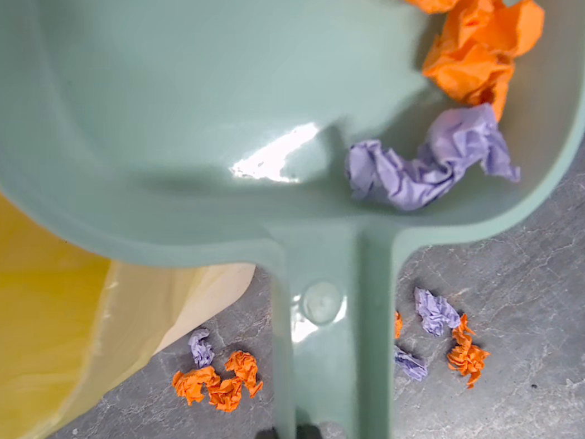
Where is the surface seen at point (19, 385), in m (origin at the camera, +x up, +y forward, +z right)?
(-0.067, 0.155, -0.118)

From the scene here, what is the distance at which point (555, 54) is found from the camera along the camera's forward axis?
104mm

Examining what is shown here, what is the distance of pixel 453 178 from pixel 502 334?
30.6 cm

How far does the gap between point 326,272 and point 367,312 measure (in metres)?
0.013

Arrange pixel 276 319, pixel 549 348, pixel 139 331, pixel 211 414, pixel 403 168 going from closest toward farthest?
pixel 276 319 < pixel 403 168 < pixel 139 331 < pixel 549 348 < pixel 211 414

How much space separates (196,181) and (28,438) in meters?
0.102

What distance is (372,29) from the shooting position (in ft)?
0.346

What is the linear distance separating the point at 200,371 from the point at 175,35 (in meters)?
0.332

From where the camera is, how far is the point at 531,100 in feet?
0.353

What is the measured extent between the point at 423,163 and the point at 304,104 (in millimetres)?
37

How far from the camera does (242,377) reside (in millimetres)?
362

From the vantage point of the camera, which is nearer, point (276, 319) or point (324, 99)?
point (276, 319)

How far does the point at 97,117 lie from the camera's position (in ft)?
0.294

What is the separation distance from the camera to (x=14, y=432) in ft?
0.408

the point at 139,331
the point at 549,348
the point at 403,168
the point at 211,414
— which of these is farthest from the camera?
the point at 211,414

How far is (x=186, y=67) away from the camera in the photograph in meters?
0.095

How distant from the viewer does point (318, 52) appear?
0.103 meters

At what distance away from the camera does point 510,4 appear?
110mm

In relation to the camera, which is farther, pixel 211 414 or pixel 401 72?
pixel 211 414

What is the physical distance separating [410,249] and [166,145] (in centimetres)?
6.4

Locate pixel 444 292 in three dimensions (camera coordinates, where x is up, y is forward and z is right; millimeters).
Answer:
(-65, 360, 143)

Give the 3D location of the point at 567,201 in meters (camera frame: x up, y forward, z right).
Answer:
(0.014, 0.353, 0.249)

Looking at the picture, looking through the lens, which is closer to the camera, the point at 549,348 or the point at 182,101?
the point at 182,101
